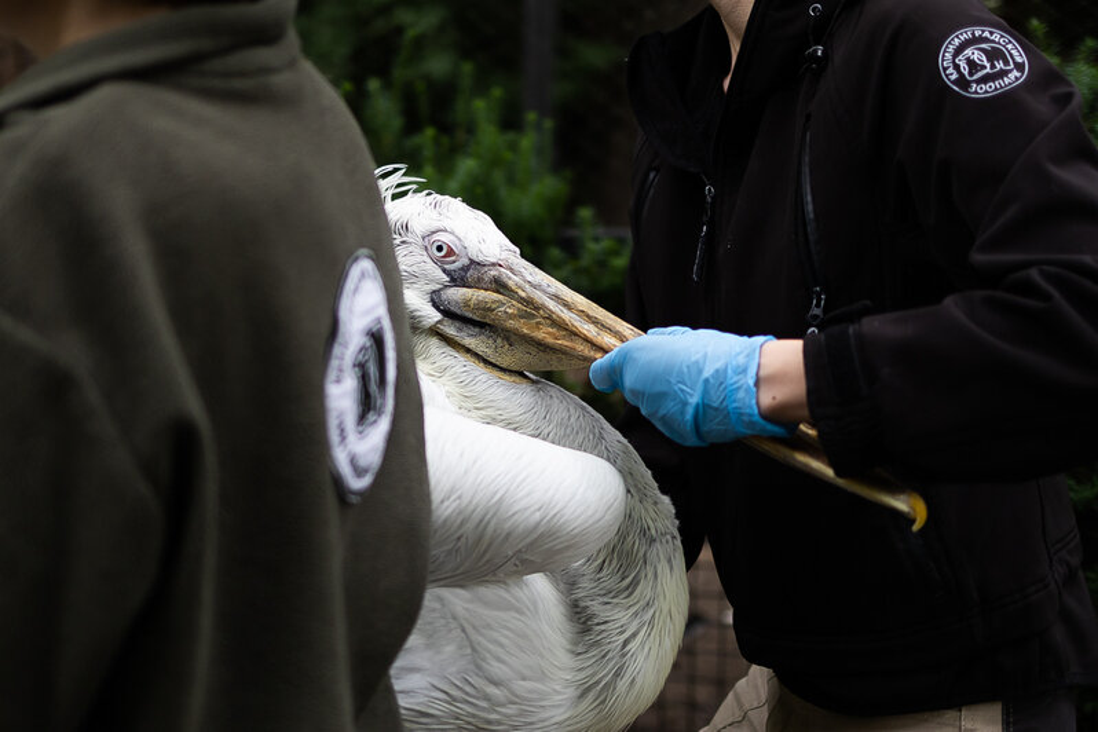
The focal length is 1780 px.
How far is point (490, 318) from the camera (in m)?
1.720
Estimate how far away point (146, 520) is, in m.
0.987
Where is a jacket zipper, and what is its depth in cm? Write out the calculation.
Location: (811, 235)
Endpoints: (805, 114), (816, 332)
Size in the image = √((816 − 805)² + (332 − 114)²) = 218 px
Real size ≈ 18.2 cm
Depth = focal length × real size ÷ size in the image = 1780 × 18.2 ÷ 218 = 148.6 cm
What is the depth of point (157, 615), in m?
1.011
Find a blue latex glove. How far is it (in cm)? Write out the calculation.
Location: (690, 383)
Endpoints: (596, 361), (790, 428)
Size in the image = √((790 − 596)² + (428 − 361)²) = 205 px
Real size ≈ 16.9 cm
Depth = focal length × real size ÷ size in the image = 1780 × 16.9 ÷ 205 = 146.7 cm
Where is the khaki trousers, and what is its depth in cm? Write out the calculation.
Location: (804, 716)
Endpoints: (721, 705), (1002, 724)
Size in the image = √((1002 − 721)² + (724 − 705)²) = 282 px
Real size ≈ 26.4 cm
Depth = focal length × real size ÷ size in the image = 1780 × 26.4 ÷ 282 = 166.6 cm
